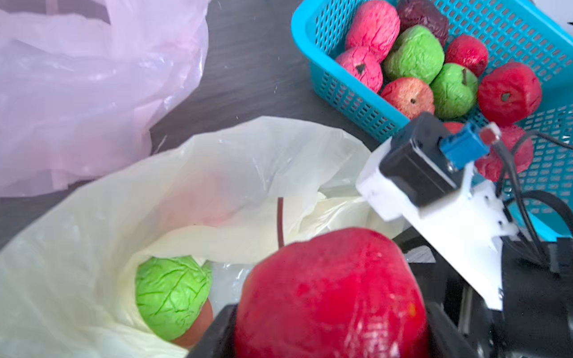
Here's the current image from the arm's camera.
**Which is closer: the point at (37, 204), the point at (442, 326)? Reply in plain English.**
Weighing the point at (37, 204) against the point at (442, 326) for camera distance, the nearer is the point at (442, 326).

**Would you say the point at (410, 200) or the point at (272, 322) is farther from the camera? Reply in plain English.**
Of the point at (410, 200) and the point at (272, 322), the one farther from the camera is the point at (410, 200).

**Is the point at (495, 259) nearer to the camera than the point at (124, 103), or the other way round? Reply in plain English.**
Between the point at (124, 103) and the point at (495, 259), the one more in the foreground is the point at (495, 259).

